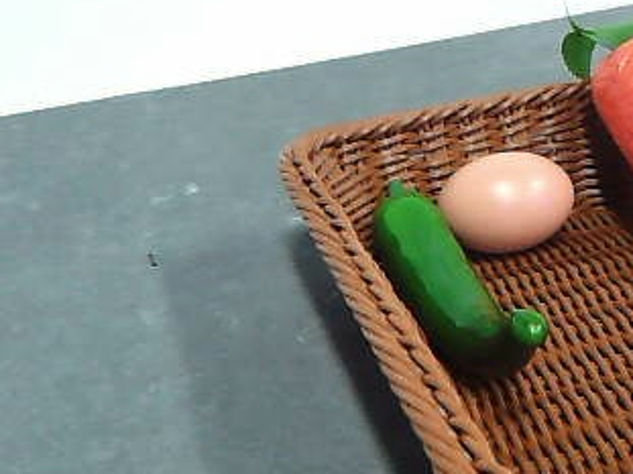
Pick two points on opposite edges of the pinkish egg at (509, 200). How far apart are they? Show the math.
Real size ≈ 4.4 cm
Edges: (483, 157), (536, 244)
Size in the image = √((536 − 483)² + (244 − 157)²) = 102 px
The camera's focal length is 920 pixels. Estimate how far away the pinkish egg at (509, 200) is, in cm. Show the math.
Distance = focal length × real size / size in the image = 920 × 4.4 / 102 = 39.7 cm
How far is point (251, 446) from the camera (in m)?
0.34
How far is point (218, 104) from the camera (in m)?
0.67
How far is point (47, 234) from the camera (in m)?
0.51
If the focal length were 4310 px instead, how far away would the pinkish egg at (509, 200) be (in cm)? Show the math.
Distance = focal length × real size / size in the image = 4310 × 4.4 / 102 = 185.9 cm
